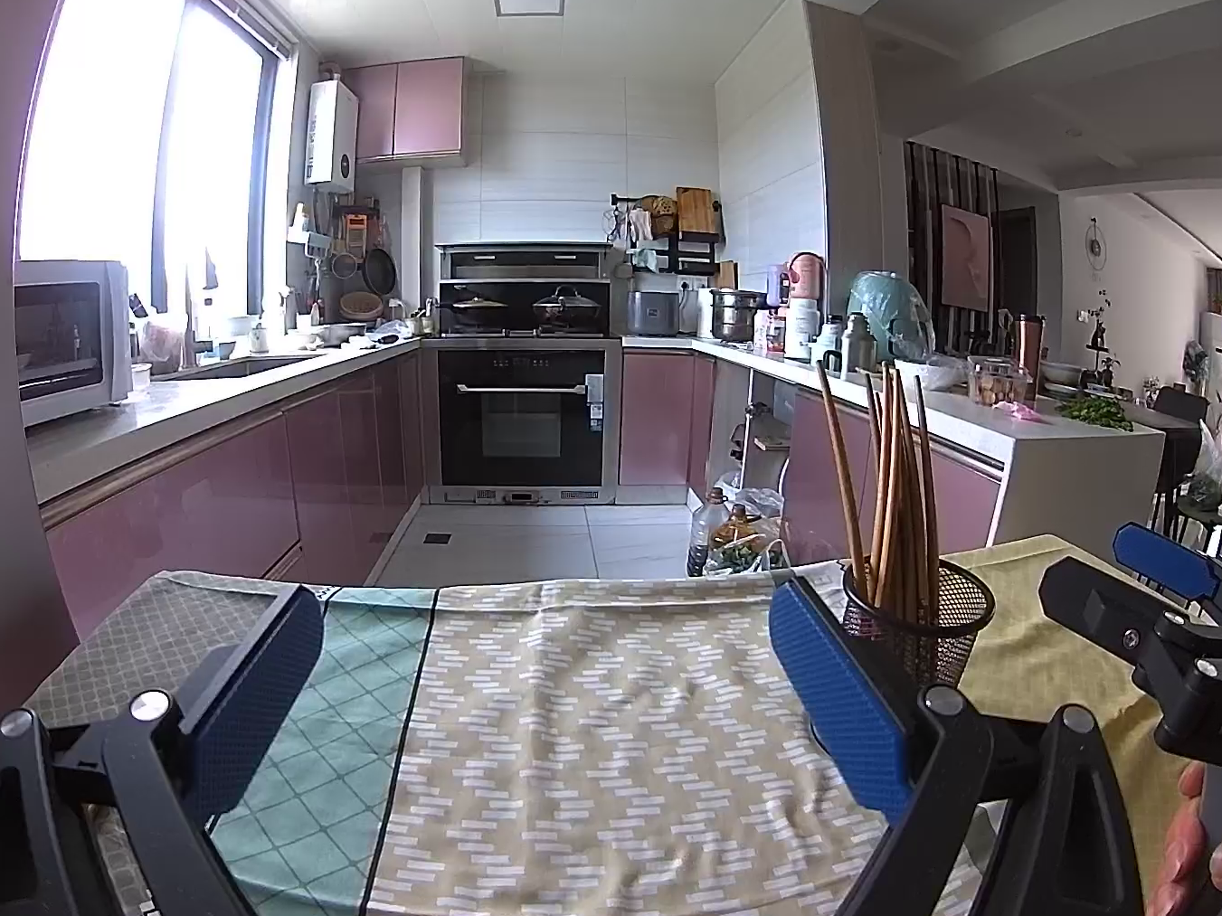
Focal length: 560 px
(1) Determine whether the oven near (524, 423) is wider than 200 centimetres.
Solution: No
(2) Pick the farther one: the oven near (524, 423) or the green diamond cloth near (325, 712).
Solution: The oven is deeper.
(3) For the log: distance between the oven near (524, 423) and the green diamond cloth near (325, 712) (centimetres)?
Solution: They're about 228.9 centimetres apart.
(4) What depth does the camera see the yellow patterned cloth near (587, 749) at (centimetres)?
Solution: The depth is 26.4 centimetres.
